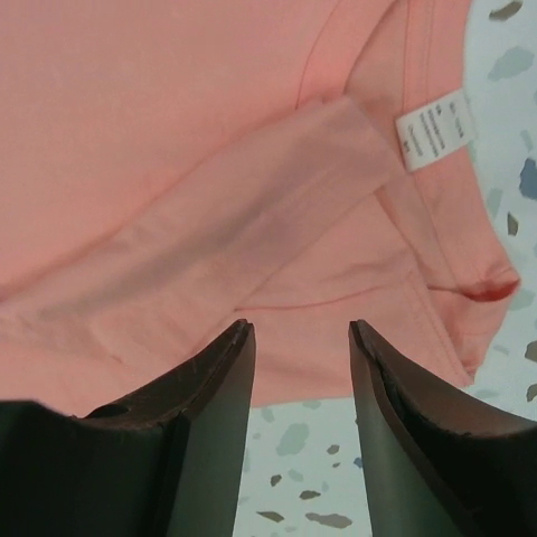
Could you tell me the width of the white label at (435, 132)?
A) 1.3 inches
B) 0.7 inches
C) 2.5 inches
A)

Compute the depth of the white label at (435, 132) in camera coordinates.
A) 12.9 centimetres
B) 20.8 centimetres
B)

